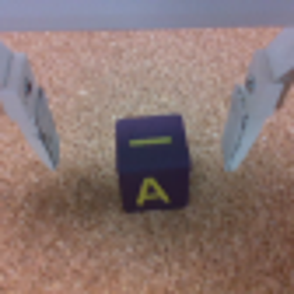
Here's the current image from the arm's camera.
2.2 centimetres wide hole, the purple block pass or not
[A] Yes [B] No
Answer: [B] No
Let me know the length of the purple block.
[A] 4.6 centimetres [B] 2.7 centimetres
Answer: [A] 4.6 centimetres
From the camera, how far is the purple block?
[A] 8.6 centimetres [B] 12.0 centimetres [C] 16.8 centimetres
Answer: [C] 16.8 centimetres
